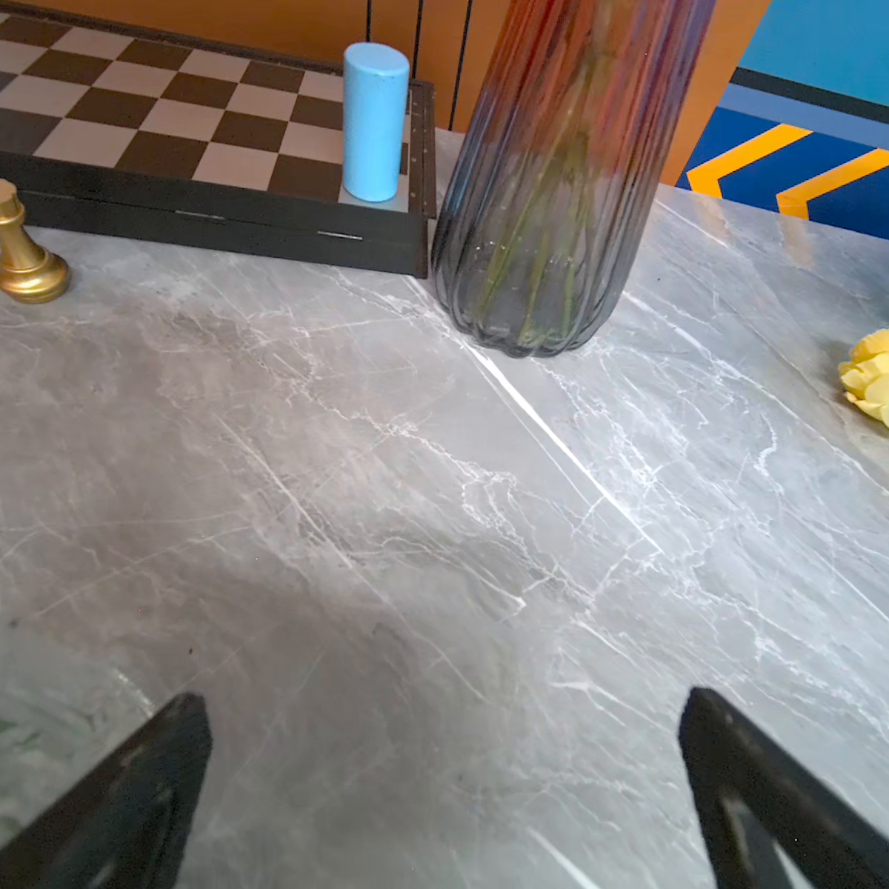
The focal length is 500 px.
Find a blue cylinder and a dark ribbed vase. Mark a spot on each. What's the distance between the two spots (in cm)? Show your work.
Blue cylinder: pixel (375, 124), depth ~ 23.5 cm
Dark ribbed vase: pixel (546, 231), depth ~ 21.8 cm
Offset in the image plane ~ 9.4 cm
Depth offset = 23.5 - 21.8 = 1.7 cm
Total distance = sqrt(offset in the image plane**2 + depth offset**2) = sqrt(9.4**2 + 1.7**2) = 9.6 cm
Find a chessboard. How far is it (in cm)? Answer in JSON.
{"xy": [98, 101], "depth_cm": 27.1}
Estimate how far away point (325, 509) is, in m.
0.20
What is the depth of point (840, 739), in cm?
18.5
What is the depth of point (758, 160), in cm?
41.1
